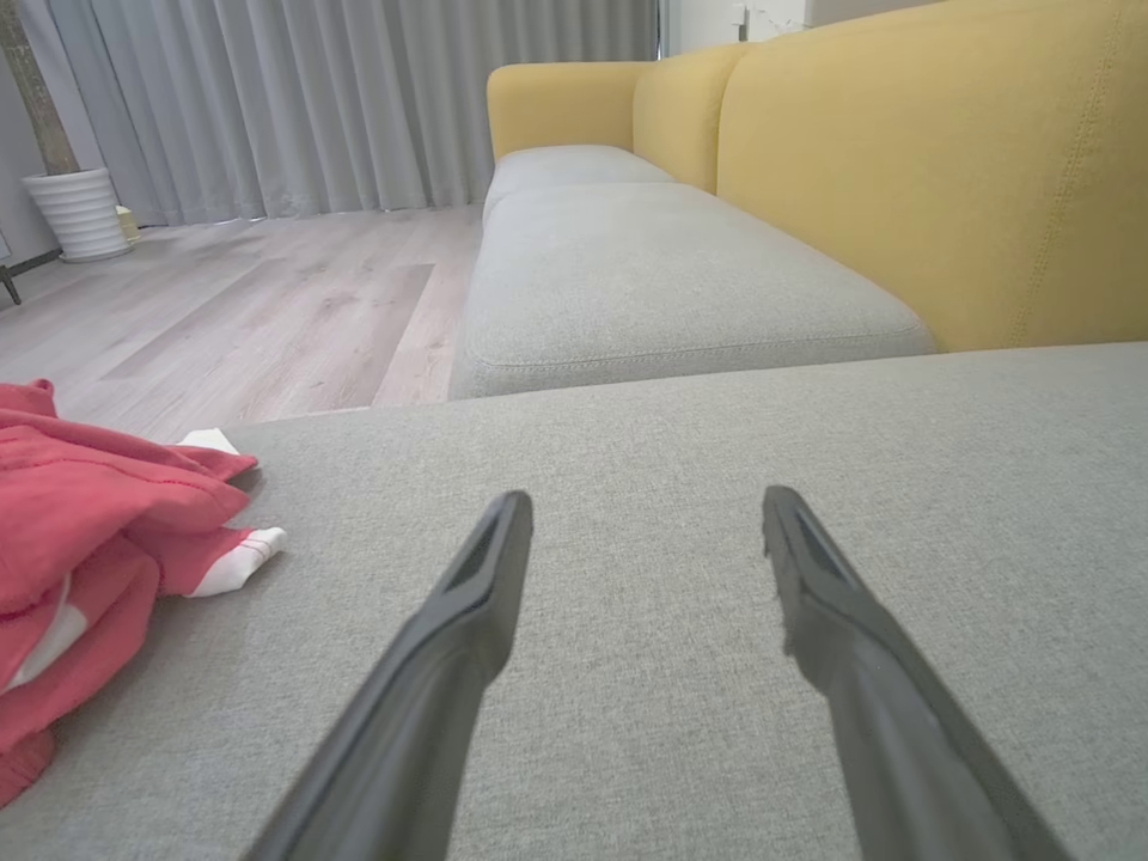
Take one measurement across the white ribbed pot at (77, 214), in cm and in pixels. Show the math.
Actual size ~ 27.6 cm
Edges: (50, 223), (115, 203)
Apparent size = sqrt((115 - 50)**2 + (223 - 203)**2) = 68 px
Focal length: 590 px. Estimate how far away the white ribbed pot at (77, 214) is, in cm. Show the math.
Distance = focal length * actual size / apparent size = 590 * 27.6 / 68 = 239.5 cm
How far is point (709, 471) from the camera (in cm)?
32.9
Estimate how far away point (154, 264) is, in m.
2.422
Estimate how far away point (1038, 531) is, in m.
0.278
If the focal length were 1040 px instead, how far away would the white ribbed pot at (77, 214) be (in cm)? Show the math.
Distance = focal length * actual size / apparent size = 1040 * 27.6 / 68 = 422.1 cm
